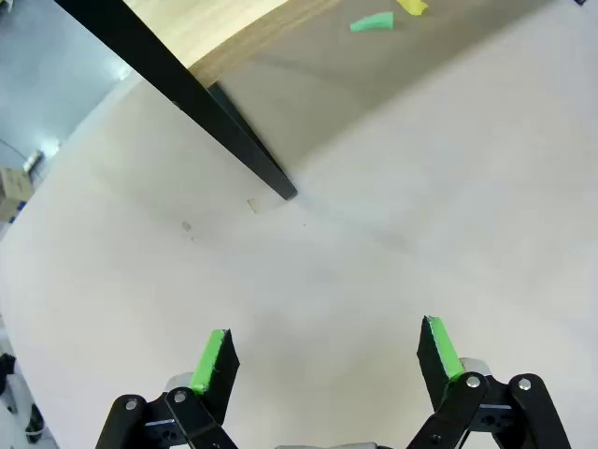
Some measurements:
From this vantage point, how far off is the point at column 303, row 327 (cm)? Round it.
24 cm
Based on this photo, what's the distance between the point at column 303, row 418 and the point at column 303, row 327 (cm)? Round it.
7 cm
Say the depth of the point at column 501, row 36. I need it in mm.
239 mm
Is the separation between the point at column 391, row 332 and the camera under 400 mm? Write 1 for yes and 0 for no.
1
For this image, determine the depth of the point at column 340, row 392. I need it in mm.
232 mm
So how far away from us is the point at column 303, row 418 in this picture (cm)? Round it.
23 cm
